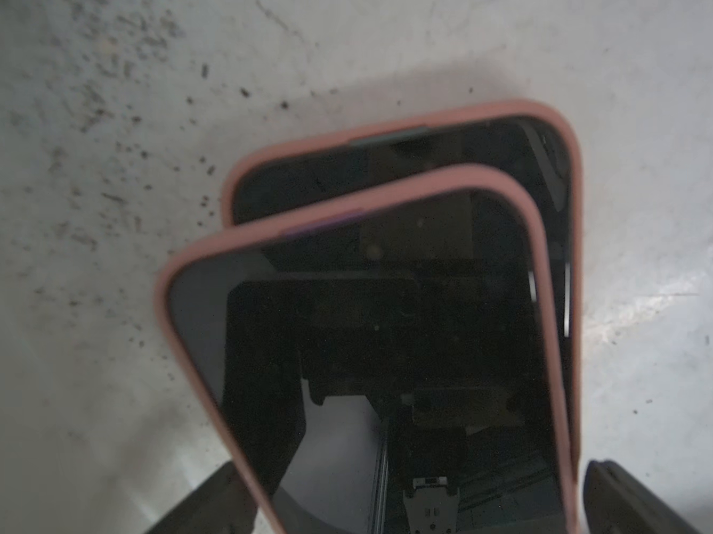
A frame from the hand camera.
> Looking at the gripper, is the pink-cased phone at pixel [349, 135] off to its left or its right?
Left
